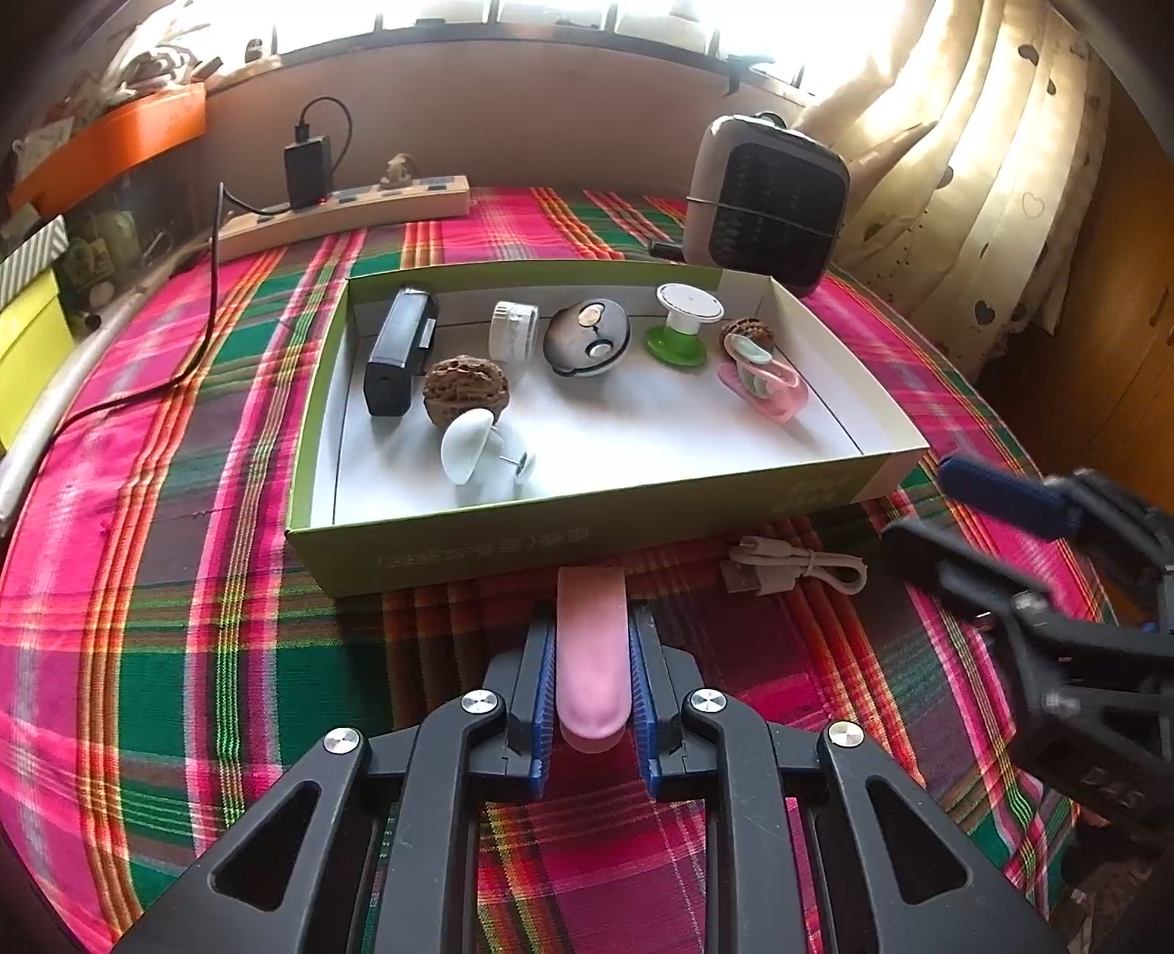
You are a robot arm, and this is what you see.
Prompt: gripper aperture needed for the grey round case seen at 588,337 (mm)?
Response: 41 mm

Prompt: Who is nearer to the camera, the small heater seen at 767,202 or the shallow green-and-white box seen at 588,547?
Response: the shallow green-and-white box

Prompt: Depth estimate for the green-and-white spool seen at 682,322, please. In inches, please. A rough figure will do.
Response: 8 in

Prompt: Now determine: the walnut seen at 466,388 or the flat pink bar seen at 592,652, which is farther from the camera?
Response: the walnut

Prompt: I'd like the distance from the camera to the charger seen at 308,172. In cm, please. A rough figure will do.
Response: 26 cm

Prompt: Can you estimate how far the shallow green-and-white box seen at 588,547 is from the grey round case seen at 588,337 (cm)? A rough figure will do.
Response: 10 cm

